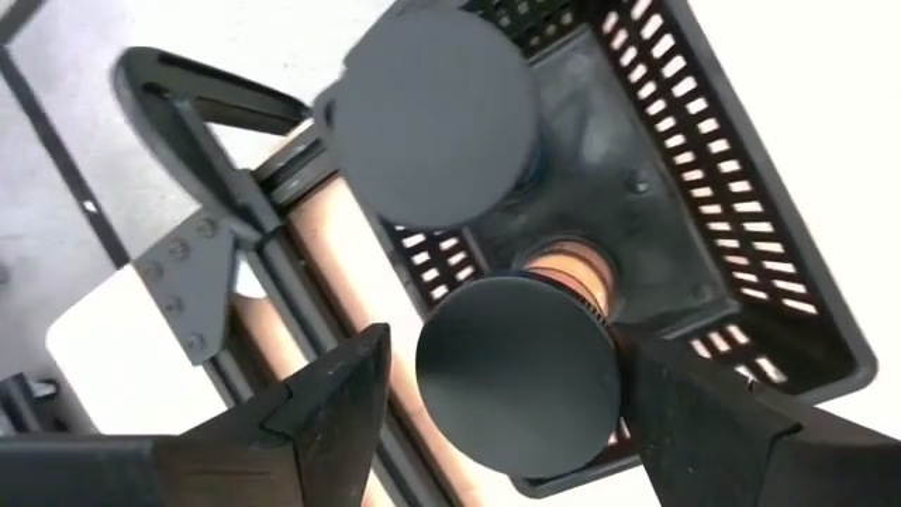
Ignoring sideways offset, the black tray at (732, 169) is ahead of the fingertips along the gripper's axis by 5 centimeters.
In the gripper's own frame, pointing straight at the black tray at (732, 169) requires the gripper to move up.
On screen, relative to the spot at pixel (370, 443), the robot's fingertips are higher.
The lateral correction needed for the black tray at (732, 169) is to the right.
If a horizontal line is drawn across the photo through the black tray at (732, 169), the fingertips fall below it.
